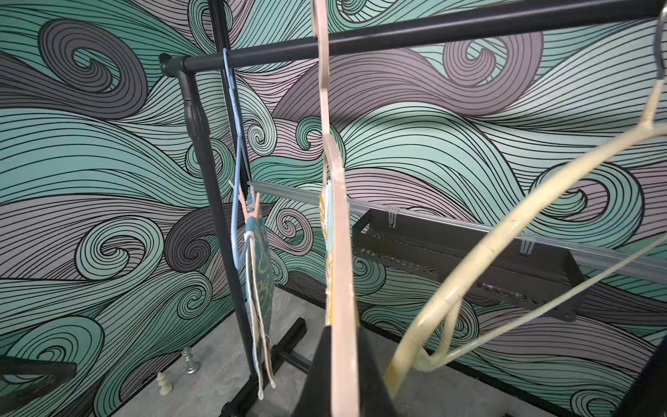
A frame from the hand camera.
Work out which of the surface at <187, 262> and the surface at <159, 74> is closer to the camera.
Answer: The surface at <159, 74> is closer to the camera.
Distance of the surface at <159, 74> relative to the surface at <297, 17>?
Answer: That's roughly 35.9 cm.
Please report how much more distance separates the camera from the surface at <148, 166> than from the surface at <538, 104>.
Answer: Looks like 16.3 cm.
